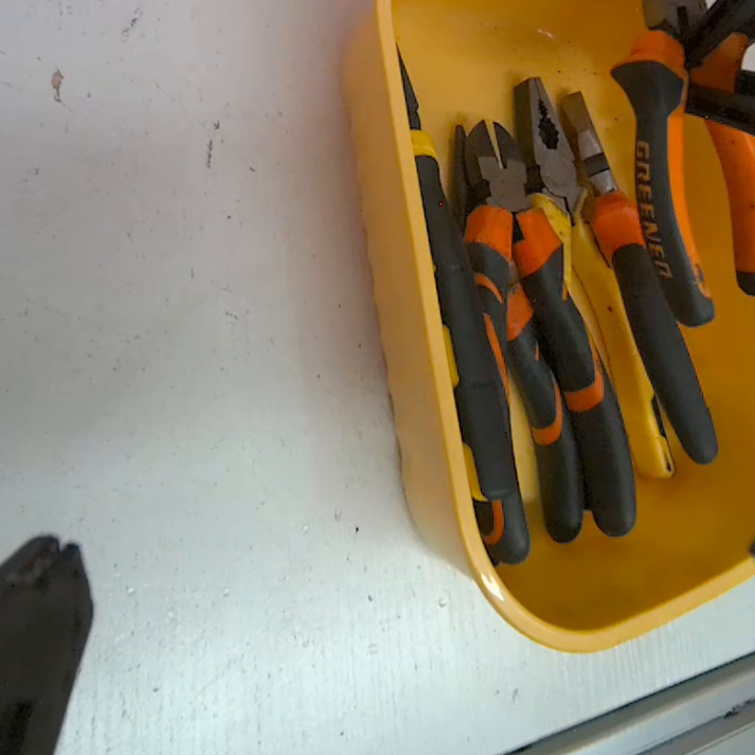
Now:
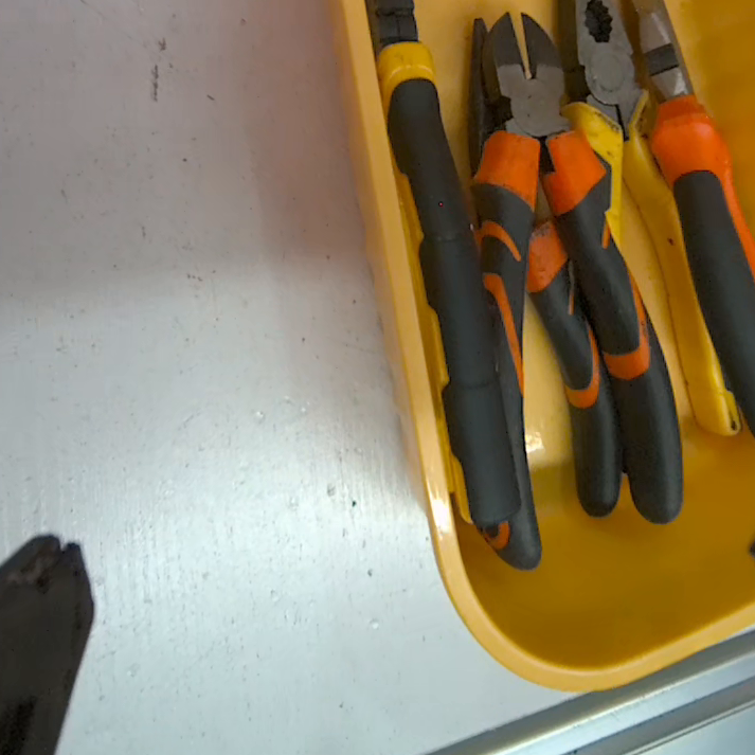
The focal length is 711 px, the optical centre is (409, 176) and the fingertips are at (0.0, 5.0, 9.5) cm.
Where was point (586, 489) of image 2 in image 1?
[553, 519]
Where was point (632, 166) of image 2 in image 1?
[578, 246]
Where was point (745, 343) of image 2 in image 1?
[678, 381]
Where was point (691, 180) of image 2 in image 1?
[626, 252]
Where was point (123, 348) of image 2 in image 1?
[168, 372]
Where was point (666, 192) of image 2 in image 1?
[605, 266]
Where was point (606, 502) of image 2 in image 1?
[572, 525]
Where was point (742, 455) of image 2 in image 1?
[677, 491]
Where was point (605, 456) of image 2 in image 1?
[569, 484]
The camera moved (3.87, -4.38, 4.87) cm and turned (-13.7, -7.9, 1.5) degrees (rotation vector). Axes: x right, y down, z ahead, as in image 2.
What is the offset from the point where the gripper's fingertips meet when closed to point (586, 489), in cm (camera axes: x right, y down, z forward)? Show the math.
Match in image 1: (553, 519)
Lens distortion: small
With the camera's turn undone = (553, 519) rotated by (13.7, 7.9, -1.5) degrees = (649, 331)
Parallax in y = 331 − 489 = -158 px
Pixels from centre = 331 − 176 = 155 px
Depth = (focal length × move down − pixels from centre × move ahead) ÷ parallax = (711 × (-4.38) − 155 × 4.87) ÷ (-158) = (-3114.18 − 754.85) ÷ (-158) = -3869.03 ÷ (-158) = 24.5 cm
Right of the camera ≈ 6.1 cm
Down from the camera ≈ 10.1 cm
Offset = (right, down, depth) − fingertips = (6.1, 10.1, 24.5) − (0.0, 5.0, 9.5) = (6.1, 5.1, 15.0) cm
Between the fingers? no
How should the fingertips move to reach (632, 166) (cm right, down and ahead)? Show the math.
Match in image 1: (578, 246)
Lens distortion: small
With the camera's turn undone = (578, 246) rotated by (13.7, 7.9, -1.5) degrees = (687, 68)
Parallax in y = 68 − 166 = -98 px
Pixels from centre = 68 − 176 = -108 px
Depth = (focal length × move down − pixels from centre × move ahead) ÷ parallax = (711 × (-4.38) − (-108) × 4.87) ÷ (-98) = (-3114.18 − (-525.96)) ÷ (-98) = -2588.22 ÷ (-98) = 26.4 cm
Right of the camera = (x − centre x) × depth ÷ focal length = (632 − 409) × 26.4 ÷ 711 = 8.3 cm
Down from the camera = (y − centre y) × depth ÷ focal length = (166 − 176) × 26.4 ÷ 711 = -0.4 cm
Offset = (right, down, depth) − fingertips = (8.3, -0.4, 26.4) − (0.0, 5.0, 9.5) = (8.3, -5.4, 16.9) cm
Between the fingers? no
